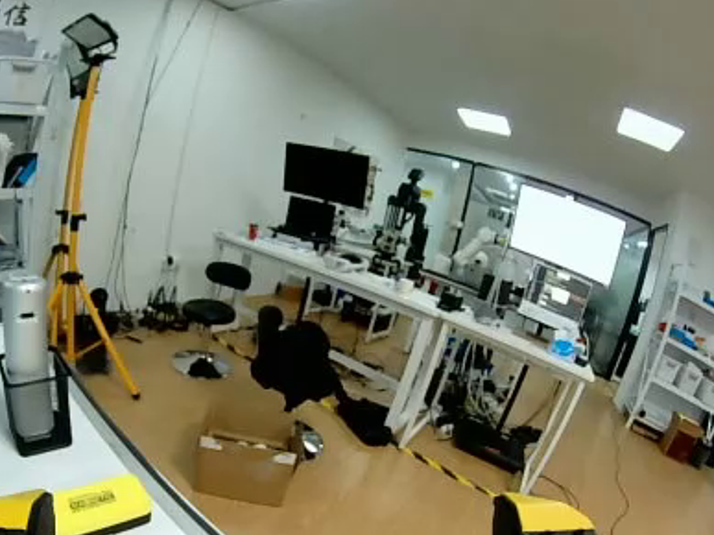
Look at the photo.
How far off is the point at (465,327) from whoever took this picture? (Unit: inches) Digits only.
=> 67.0
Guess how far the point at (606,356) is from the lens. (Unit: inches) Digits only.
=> 185.8
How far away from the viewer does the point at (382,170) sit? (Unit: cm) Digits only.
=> 540.3
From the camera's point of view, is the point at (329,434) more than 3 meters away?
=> no
